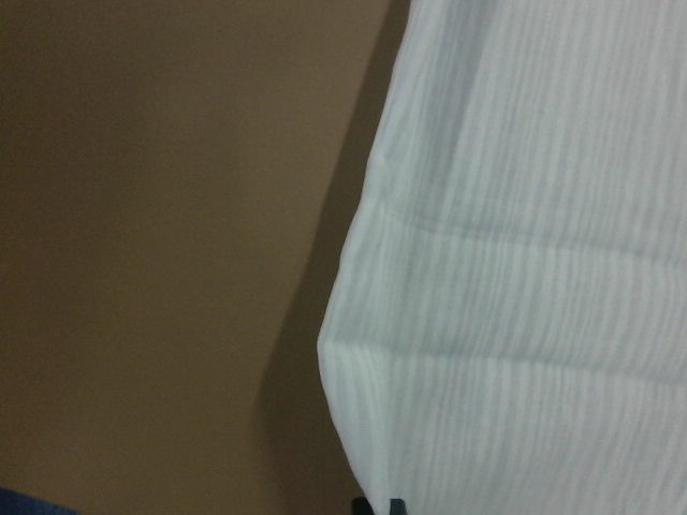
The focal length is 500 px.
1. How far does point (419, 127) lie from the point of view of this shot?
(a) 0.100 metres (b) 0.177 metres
b
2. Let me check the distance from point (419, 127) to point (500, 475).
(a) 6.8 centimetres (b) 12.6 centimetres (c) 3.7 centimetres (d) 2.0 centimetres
b
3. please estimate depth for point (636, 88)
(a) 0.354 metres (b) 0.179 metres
b
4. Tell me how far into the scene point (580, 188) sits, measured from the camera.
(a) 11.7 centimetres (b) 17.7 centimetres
b
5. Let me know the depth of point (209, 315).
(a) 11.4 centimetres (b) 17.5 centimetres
b
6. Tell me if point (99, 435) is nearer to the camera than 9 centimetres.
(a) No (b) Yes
a
